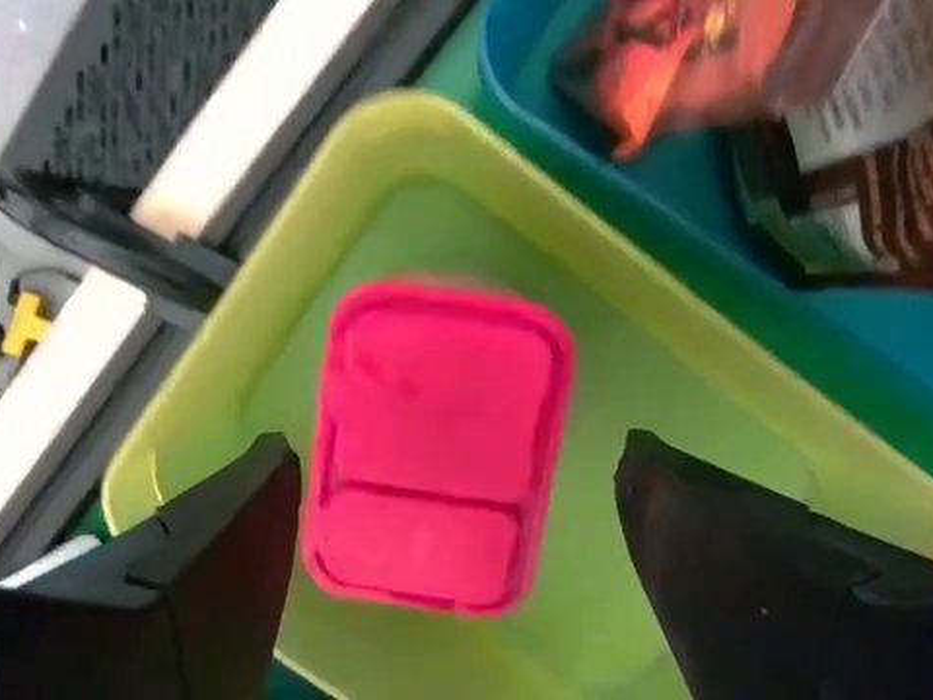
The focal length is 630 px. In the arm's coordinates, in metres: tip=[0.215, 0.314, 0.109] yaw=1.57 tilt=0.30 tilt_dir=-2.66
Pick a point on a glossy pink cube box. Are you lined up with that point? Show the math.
Glossy pink cube box: pixel (438, 442)
Spot straight below the gripper: (459, 453)
Gap right in the image ≈ -0.004 m
Gap up in the image ≈ 0.002 m
Image right, in the arm's axes = (cos(yaw), sin(yaw)) = (cos(1.57), sin(1.57)) = (0.001, 1.000)
Image up, in the arm's axes = (-sin(yaw), cos(yaw)) = (-1.000, 0.001)
Move = gap right * image right + gap up * image up = -0.004 * (0.001, 1.000) + 0.002 * (-1.000, 0.001) = (-0.002, -0.004) m
New position = tip + move = (0.215, 0.314) + (-0.002, -0.004) = (0.213, 0.310) m
Length of the move = sqrt((-0.002)^2 + (-0.004)^2) = 0.004 m
Lined up (within 0.02 m)? 0.004 < 0.02, so yes
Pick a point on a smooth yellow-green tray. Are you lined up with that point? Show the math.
Smooth yellow-green tray: pixel (704, 389)
Spot straight below the gripper: (459, 453)
Gap right in the image ≈ 0.072 m
Gap up in the image ≈ 0.000 m
Image right, in the arm's axes = (cos(yaw), sin(yaw)) = (cos(1.57), sin(1.57)) = (0.001, 1.000)
Image up, in the arm's axes = (-sin(yaw), cos(yaw)) = (-1.000, 0.001)
Move = gap right * image right + gap up * image up = 0.072 * (0.001, 1.000) + 0.000 * (-1.000, 0.001) = (0.000, 0.072) m
New position = tip + move = (0.215, 0.314) + (0.000, 0.072) = (0.215, 0.386) m
Length of the move = sqrt(0.000^2 + 0.072^2) = 0.072 m
Lined up (within 0.02 m)? 0.072 >= 0.02, so no
